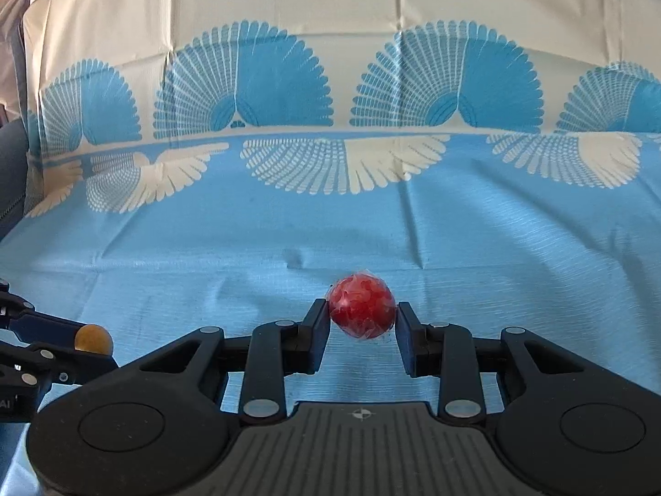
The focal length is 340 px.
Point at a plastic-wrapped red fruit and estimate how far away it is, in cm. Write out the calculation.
Position in the image: (362, 305)
Edges: (344, 278), (379, 335)
Apparent size = √((379 − 344)² + (335 − 278)²) = 67 px
True size ≈ 2.6 cm
Depth = focal length × true size ÷ apparent size = 340 × 2.6 ÷ 67 = 13.2 cm
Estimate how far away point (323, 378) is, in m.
0.188
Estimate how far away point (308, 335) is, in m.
0.101
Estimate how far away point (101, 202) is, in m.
0.370
